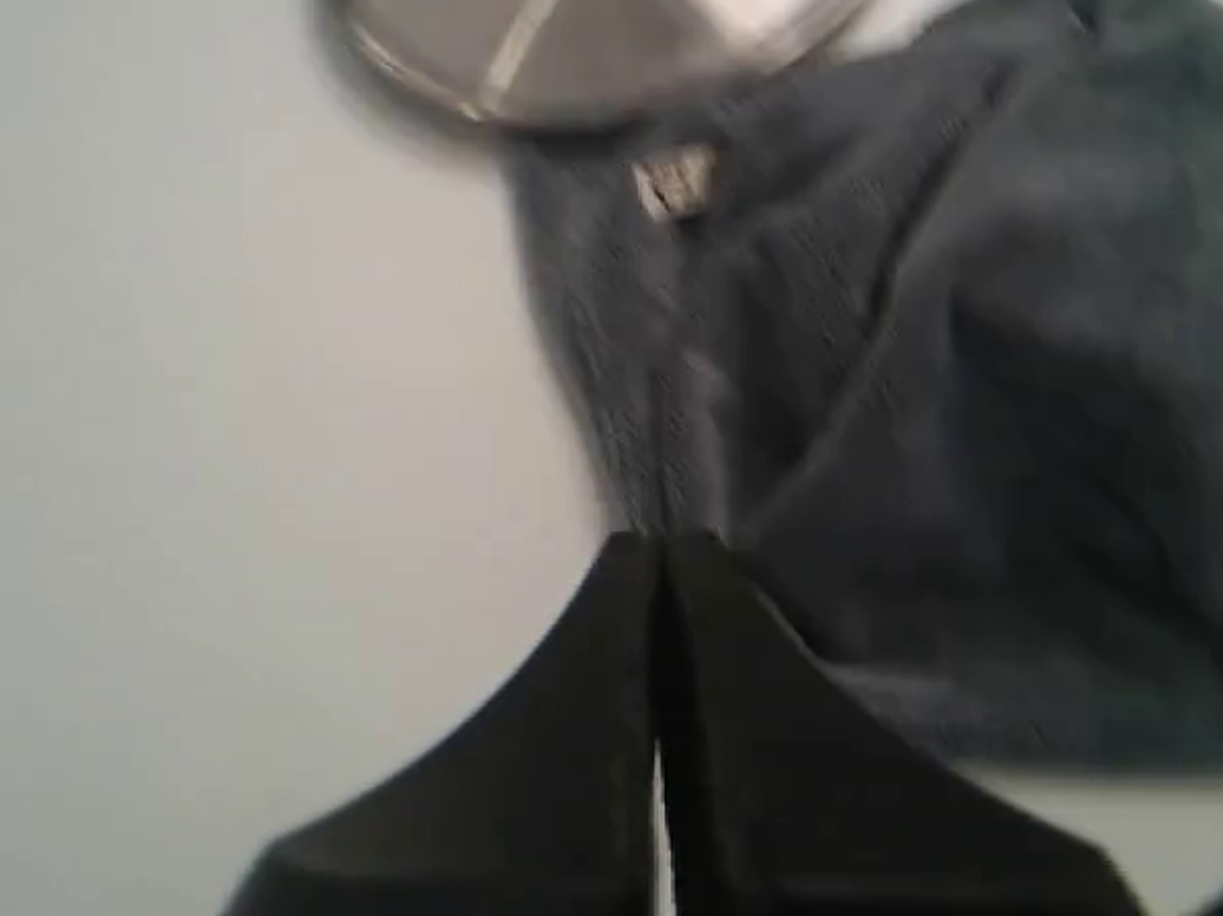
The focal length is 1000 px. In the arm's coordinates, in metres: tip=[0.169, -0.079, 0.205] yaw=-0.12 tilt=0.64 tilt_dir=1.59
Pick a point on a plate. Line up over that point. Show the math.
Plate: at (592, 19)
Going straight down, the gripper lands at: (720, 658)
Offset right in the image ≈ -0.051 m
Offset up in the image ≈ 0.263 m
Image right, in the arm's axes = (cos(yaw), sin(yaw)) = (cos(-0.12), sin(-0.12)) = (0.993, -0.120)
Image up, in the arm's axes = (-sin(yaw), cos(yaw)) = (0.120, 0.993)
Move = offset right × image right + offset up × image up = -0.051 × (0.993, -0.120) + 0.263 × (0.120, 0.993) = (-0.019, 0.267) m
Target = tip + move = (0.169, -0.079) + (-0.019, 0.267) = (0.150, 0.188) m
Length of the move = √((-0.019)² + 0.267²) = 0.268 m
Lined up already (within 0.02 m)? 0.268 ≥ 0.02, so no
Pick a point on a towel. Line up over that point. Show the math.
Towel: at (964, 344)
Going straight down, the gripper lands at: (720, 658)
Offset right in the image ≈ 0.074 m
Offset up in the image ≈ 0.087 m
Image right, in the arm's axes = (cos(yaw), sin(yaw)) = (cos(-0.12), sin(-0.12)) = (0.993, -0.120)
Image up, in the arm's axes = (-sin(yaw), cos(yaw)) = (0.120, 0.993)
Move = offset right × image right + offset up × image up = 0.074 × (0.993, -0.120) + 0.087 × (0.120, 0.993) = (0.084, 0.078) m
Target = tip + move = (0.169, -0.079) + (0.084, 0.078) = (0.253, -0.001) m
Length of the move = √(0.084² + 0.078²) = 0.115 m
Lined up already (within 0.02 m)? 0.115 ≥ 0.02, so no
